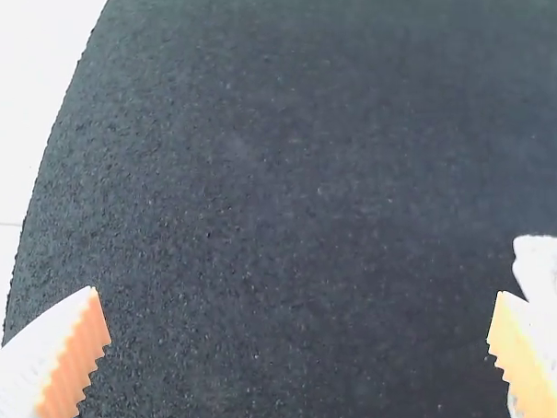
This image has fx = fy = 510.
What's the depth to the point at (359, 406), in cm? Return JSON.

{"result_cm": 22.2}

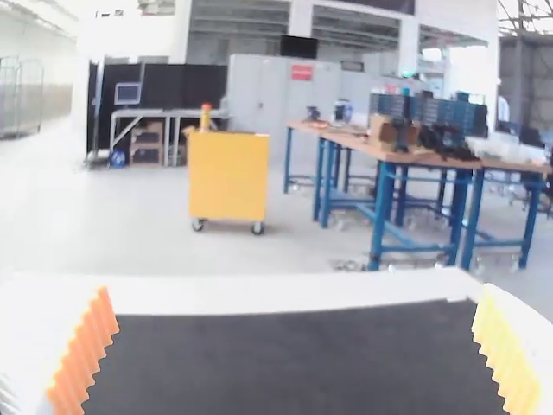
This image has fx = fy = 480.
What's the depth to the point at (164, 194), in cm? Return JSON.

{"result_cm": 531.1}

